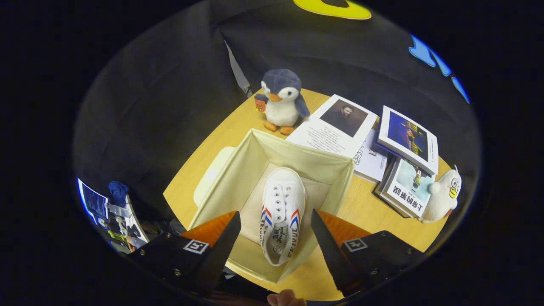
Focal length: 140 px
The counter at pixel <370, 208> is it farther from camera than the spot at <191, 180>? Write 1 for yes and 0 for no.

0

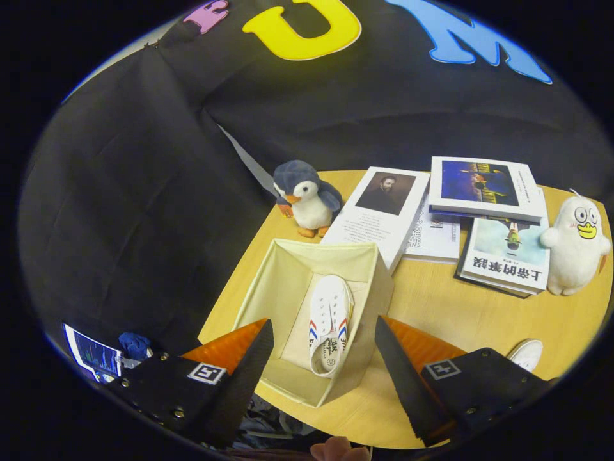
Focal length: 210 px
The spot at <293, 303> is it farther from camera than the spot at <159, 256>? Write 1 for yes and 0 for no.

0

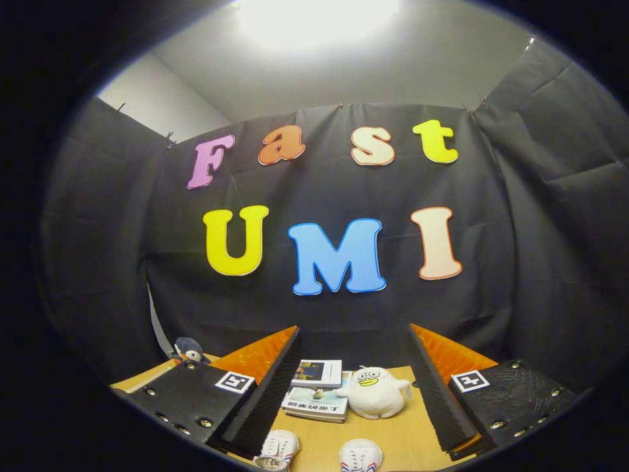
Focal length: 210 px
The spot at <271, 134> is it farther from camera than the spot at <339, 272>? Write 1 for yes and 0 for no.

1

